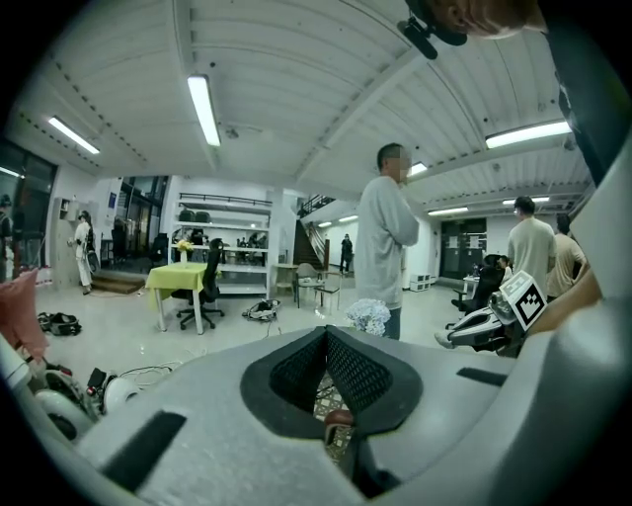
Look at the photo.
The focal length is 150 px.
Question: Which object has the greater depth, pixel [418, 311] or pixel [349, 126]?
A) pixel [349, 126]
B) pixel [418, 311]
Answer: B

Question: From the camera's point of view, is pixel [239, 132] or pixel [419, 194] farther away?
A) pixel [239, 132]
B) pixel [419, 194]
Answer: B

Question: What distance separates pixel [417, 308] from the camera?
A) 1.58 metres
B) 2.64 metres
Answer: B

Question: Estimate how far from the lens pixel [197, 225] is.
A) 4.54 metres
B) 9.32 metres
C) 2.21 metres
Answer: C

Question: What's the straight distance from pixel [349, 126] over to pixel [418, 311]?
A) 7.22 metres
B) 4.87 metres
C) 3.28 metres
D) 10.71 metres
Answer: C

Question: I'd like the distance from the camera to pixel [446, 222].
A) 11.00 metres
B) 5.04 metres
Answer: B

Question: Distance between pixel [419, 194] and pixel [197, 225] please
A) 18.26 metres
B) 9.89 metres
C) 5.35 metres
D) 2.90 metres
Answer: C

